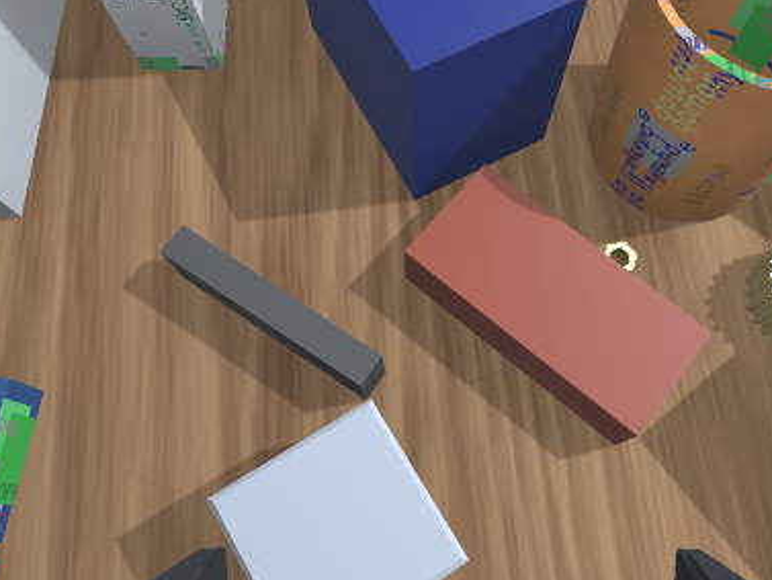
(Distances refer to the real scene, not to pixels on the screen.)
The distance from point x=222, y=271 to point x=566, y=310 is 96 mm.
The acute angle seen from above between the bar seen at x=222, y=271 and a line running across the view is 35 degrees.
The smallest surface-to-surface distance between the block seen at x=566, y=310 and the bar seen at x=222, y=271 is 27 mm.
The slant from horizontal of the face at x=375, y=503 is 0 degrees.
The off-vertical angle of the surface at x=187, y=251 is 89 degrees.
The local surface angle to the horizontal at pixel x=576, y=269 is 0 degrees.
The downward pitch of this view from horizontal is 70 degrees.
